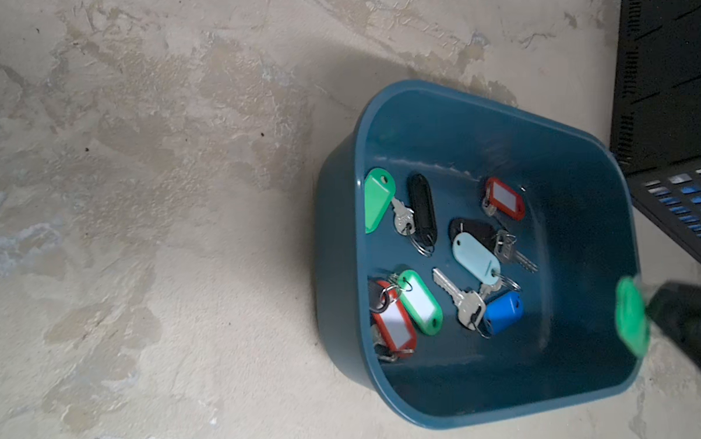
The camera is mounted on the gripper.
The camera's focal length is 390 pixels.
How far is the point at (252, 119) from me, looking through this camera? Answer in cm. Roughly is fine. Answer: 23 cm
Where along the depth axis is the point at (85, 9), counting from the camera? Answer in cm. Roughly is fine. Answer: 19 cm
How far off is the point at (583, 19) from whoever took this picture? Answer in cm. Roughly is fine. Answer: 47 cm
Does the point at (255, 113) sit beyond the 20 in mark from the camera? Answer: nope
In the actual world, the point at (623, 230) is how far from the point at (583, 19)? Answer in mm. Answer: 271 mm
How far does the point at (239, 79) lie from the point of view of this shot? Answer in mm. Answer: 231 mm
